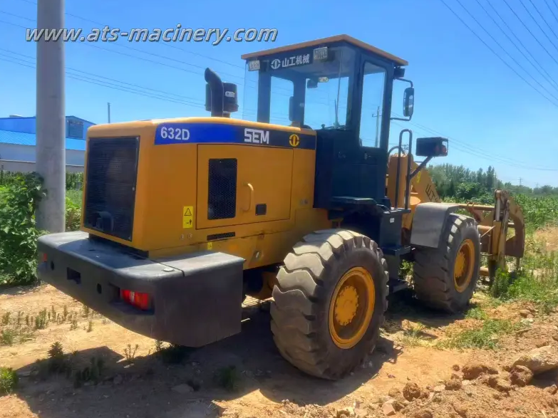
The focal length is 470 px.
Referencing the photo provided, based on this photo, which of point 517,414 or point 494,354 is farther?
point 494,354

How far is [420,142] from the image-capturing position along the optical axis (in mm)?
5518

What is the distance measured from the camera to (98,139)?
13.3ft

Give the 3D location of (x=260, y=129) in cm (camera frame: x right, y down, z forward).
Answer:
(-16, -70, 411)

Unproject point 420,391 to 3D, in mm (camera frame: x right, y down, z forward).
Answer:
(1134, 1459, 3763)

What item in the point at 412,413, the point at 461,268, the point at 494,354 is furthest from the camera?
the point at 461,268

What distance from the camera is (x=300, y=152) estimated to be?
180 inches

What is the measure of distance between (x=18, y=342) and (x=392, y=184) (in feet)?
15.0

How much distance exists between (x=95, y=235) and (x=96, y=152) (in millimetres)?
730

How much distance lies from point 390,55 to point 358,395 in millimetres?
3568

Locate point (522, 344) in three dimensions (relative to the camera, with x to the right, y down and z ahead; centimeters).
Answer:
(247, 137, 478)

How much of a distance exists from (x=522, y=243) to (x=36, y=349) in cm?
727

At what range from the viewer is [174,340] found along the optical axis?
3190mm

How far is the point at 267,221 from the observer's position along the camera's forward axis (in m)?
4.30

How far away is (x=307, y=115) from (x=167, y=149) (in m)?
1.96

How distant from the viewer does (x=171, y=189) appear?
3.54 metres

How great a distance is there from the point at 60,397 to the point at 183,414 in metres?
0.99

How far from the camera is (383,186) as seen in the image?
544 cm

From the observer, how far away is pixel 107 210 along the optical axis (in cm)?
394

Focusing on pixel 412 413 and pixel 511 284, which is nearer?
pixel 412 413

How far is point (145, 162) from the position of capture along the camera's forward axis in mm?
3435

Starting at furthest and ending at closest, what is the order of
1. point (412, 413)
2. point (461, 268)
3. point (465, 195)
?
point (465, 195) > point (461, 268) > point (412, 413)

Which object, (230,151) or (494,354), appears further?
(494,354)
